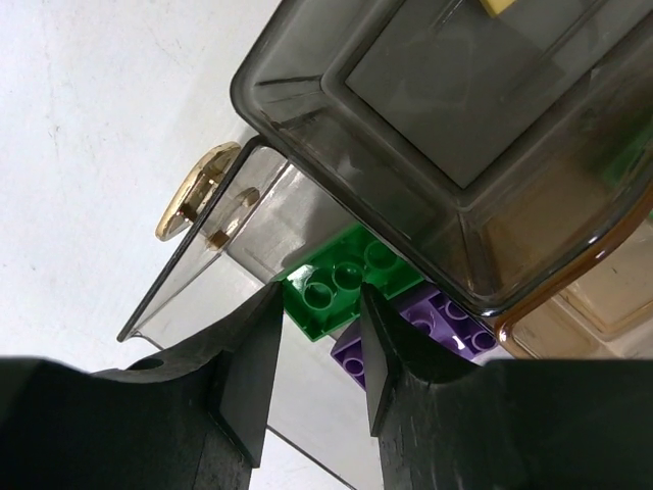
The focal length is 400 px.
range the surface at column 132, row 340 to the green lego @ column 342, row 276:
0.131 m
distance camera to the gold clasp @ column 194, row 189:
0.118 m
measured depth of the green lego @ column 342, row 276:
0.150 m
